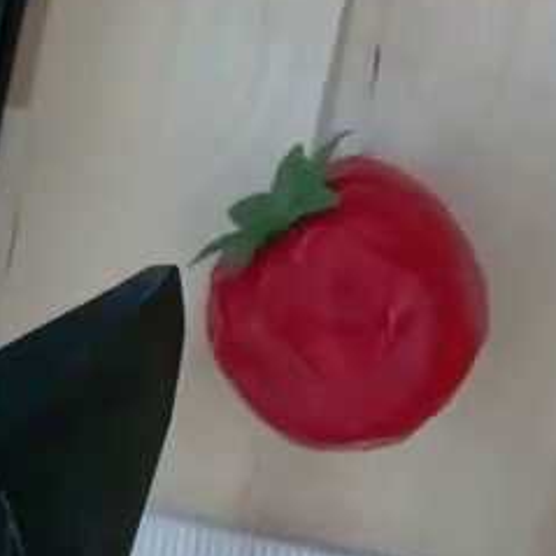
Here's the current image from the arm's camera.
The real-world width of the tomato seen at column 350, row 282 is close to 6.4 centimeters.
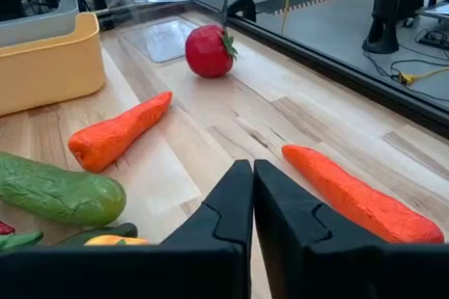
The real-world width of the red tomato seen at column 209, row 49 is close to 6.6 centimeters.
